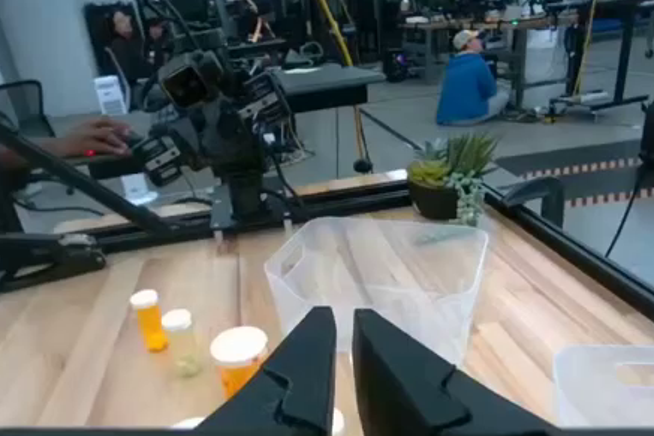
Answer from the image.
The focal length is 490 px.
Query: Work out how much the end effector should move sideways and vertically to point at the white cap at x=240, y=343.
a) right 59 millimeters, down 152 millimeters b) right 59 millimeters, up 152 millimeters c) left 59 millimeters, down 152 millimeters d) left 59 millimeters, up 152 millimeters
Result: c) left 59 millimeters, down 152 millimeters
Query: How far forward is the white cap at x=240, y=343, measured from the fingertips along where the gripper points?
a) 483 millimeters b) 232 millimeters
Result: b) 232 millimeters
